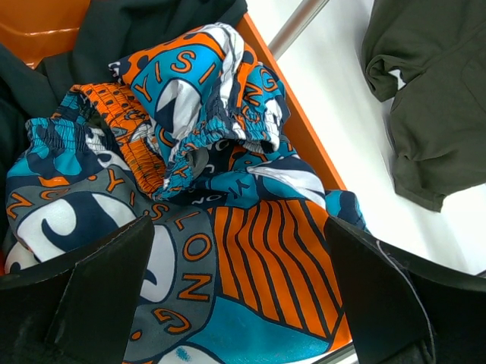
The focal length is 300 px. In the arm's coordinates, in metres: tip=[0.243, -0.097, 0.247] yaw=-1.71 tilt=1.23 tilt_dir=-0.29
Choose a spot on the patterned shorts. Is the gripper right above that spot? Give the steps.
Patterned shorts: pixel (228, 250)
Where the gripper would land: (212, 236)
Gap right in the picture ≈ 0.010 m
Gap up in the picture ≈ -0.009 m
Picture right, in the arm's axes = (cos(yaw), sin(yaw)) = (cos(-1.71), sin(-1.71)) = (-0.139, -0.990)
Picture up, in the arm's axes = (-sin(yaw), cos(yaw)) = (0.990, -0.139)
Move = gap right × picture right + gap up × picture up = 0.010 × (-0.139, -0.990) + (-0.009) × (0.990, -0.139) = (-0.010, -0.009) m
Target = tip + move = (0.243, -0.097) + (-0.010, -0.009) = (0.233, -0.106) m
Length of the move = √((-0.010)² + (-0.009)²) = 0.013 m
Lined up (within 0.02 m)? 0.013 < 0.02, so yes
